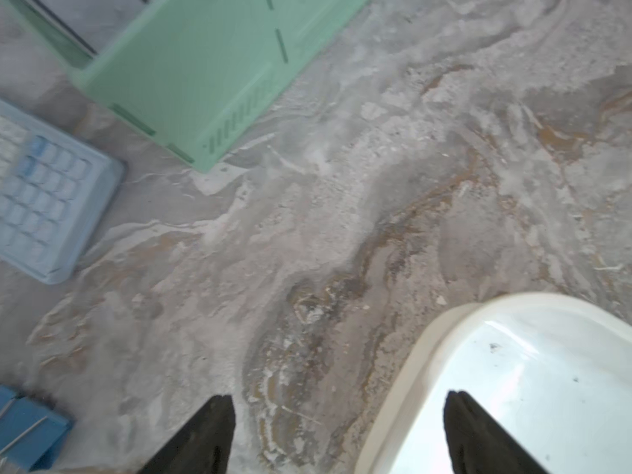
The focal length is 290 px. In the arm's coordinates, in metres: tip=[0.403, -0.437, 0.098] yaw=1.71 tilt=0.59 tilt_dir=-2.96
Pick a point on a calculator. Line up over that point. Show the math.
Calculator: pixel (25, 185)
Spot straight below the gripper: (343, 346)
Gap right in the image ~ -0.187 m
Gap up in the image ~ 0.092 m
Image right, in the arm's axes = (cos(yaw), sin(yaw)) = (cos(1.71), sin(1.71)) = (-0.139, 0.990)
Image up, in the arm's axes = (-sin(yaw), cos(yaw)) = (-0.990, -0.139)
Move = gap right * image right + gap up * image up = -0.187 * (-0.139, 0.990) + 0.092 * (-0.990, -0.139) = (-0.065, -0.198) m
Target = tip + move = (0.403, -0.437) + (-0.065, -0.198) = (0.338, -0.635) m
Distance to move = sqrt((-0.065)**2 + (-0.198)**2) = 0.208 m
Lined up already (within 0.02 m)? 0.208 >= 0.02, so no
